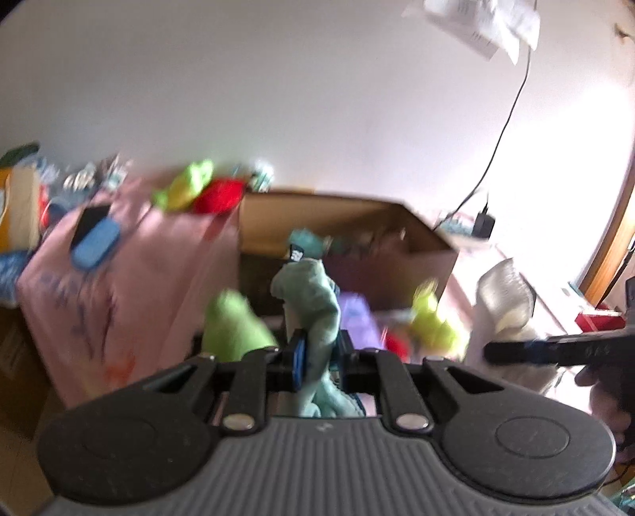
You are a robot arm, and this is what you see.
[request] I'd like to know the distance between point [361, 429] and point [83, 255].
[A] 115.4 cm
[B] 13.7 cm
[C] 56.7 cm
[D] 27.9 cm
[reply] C
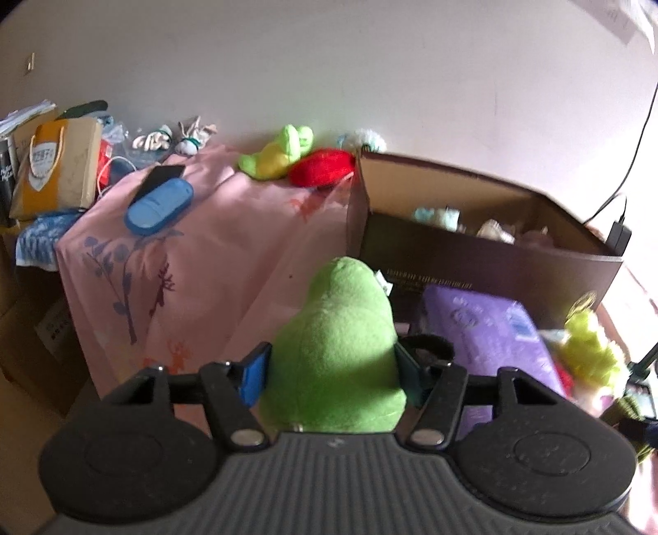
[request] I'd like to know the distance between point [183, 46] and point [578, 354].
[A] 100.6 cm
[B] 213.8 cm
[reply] A
